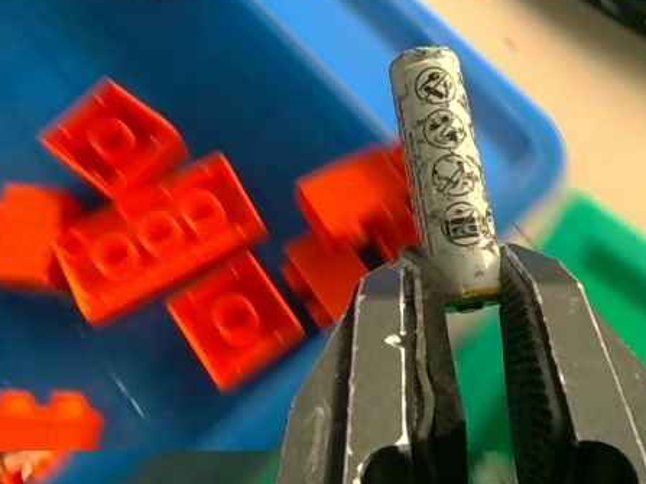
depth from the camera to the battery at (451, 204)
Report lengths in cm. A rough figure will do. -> approximately 9cm
